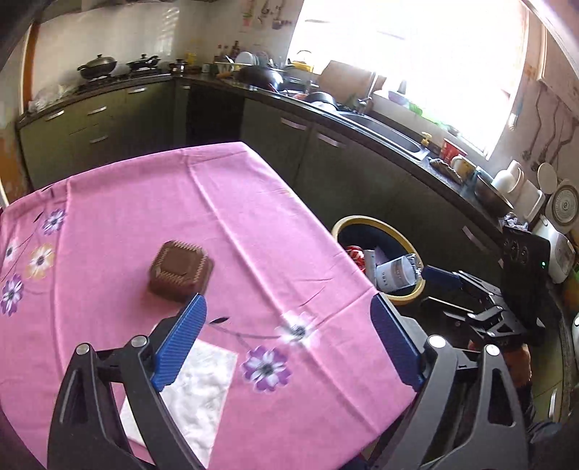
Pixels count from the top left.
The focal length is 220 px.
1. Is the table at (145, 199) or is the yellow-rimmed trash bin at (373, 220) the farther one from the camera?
the yellow-rimmed trash bin
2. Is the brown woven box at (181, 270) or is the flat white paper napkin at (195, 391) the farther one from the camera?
the brown woven box
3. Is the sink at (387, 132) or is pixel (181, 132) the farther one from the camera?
pixel (181, 132)
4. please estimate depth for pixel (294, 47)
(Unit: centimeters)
113.8 centimeters
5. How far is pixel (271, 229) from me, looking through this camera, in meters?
0.332 meters
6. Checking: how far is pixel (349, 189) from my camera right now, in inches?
30.6 inches
